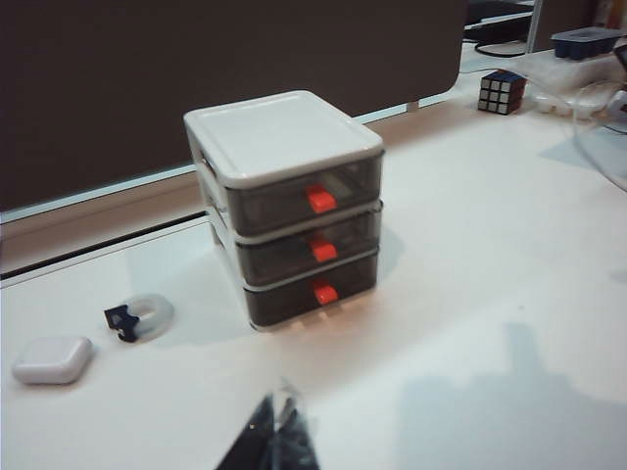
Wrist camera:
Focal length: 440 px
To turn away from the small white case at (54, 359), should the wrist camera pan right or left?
right
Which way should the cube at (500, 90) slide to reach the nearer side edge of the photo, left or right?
right
